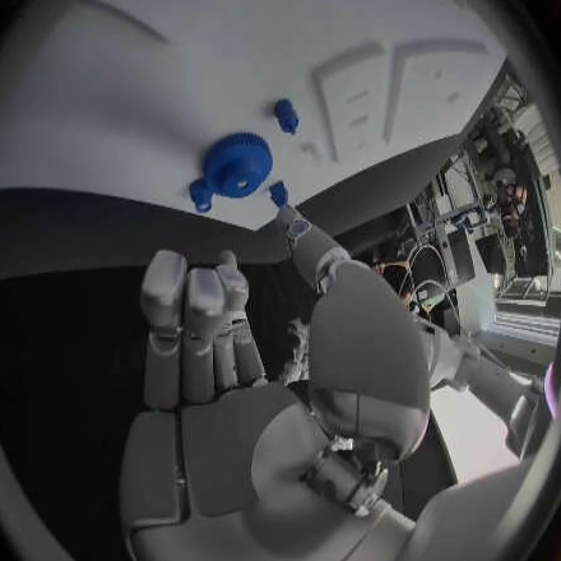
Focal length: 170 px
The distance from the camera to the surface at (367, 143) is 15.5 cm.
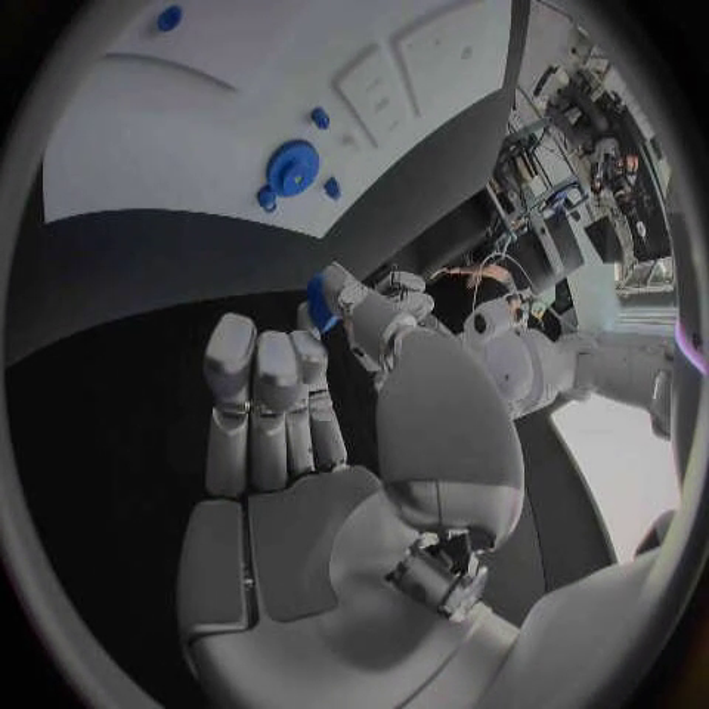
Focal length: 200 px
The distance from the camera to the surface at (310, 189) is 22.8 cm.
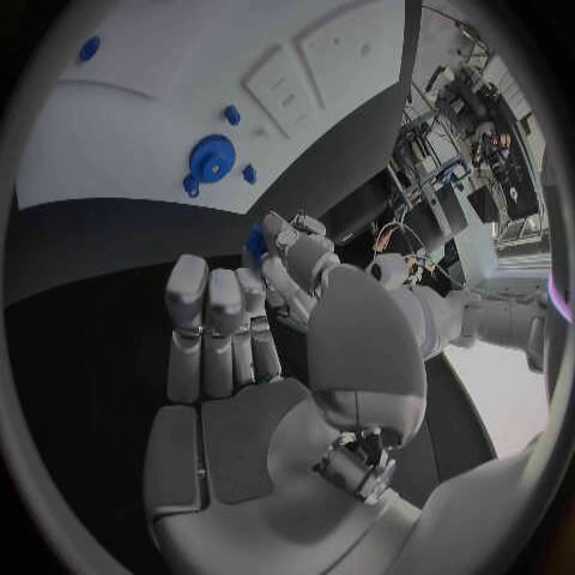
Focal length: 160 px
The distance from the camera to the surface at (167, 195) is 17.5 cm.
